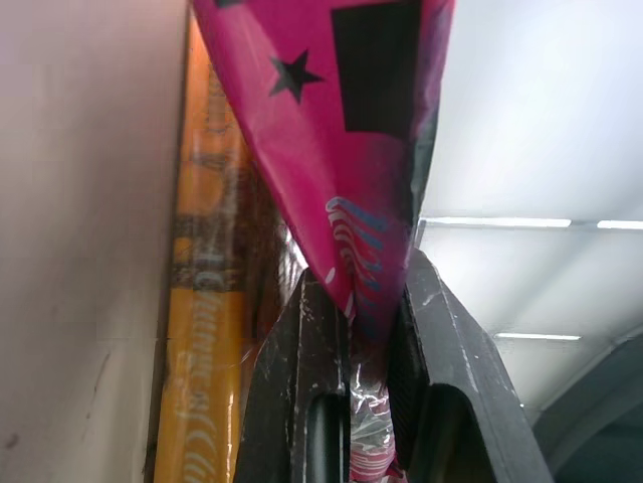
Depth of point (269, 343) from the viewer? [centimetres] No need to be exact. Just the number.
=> 7
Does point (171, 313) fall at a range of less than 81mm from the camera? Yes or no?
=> No.
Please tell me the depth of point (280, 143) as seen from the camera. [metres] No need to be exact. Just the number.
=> 0.06
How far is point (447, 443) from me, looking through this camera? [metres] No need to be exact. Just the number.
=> 0.06
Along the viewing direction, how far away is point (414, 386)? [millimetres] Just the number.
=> 62
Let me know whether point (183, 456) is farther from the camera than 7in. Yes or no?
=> No.
